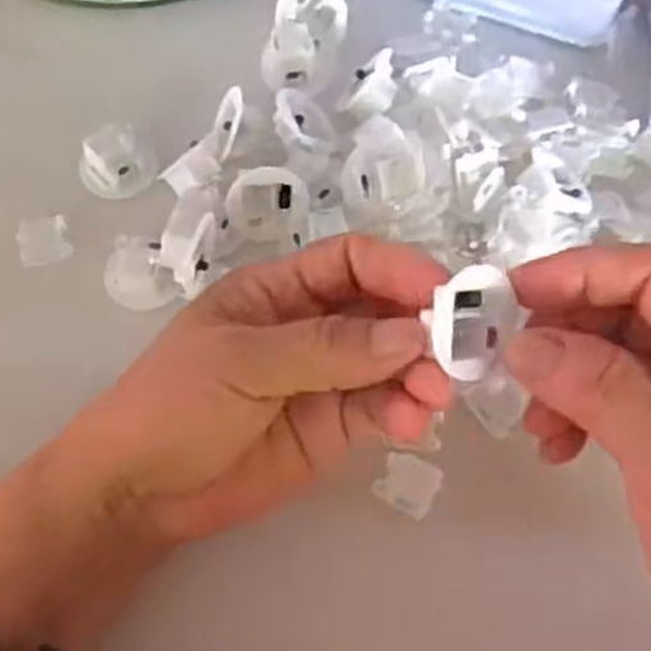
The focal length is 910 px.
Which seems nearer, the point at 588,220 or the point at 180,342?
the point at 180,342

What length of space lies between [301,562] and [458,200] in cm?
16.0

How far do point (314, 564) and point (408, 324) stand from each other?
10.4 centimetres

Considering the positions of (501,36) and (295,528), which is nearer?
(295,528)

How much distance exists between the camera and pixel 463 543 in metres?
0.327

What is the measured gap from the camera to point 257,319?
0.293 m

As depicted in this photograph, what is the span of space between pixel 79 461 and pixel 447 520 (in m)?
0.133

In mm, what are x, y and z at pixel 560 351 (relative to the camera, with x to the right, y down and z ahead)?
(65, 8, 261)

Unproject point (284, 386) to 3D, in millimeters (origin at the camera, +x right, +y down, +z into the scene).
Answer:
(-12, 18, 274)

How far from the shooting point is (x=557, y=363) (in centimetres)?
25.9

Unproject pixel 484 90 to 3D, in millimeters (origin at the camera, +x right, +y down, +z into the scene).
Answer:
(66, -98, 400)

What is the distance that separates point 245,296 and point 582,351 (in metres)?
0.103

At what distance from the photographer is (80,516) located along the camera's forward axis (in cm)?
27.5

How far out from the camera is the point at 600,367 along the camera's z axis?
0.826 feet

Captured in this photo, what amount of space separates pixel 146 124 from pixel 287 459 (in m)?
0.189

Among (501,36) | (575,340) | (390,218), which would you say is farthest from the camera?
(501,36)

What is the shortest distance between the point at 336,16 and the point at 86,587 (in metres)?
0.268

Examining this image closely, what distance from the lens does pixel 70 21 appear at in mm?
431

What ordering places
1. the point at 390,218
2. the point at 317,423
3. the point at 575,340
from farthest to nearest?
the point at 390,218 > the point at 317,423 > the point at 575,340

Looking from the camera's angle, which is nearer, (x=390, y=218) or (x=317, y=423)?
(x=317, y=423)

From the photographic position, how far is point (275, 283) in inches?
11.67

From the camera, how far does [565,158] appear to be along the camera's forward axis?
39.6 centimetres

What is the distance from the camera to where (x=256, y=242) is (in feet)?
1.240
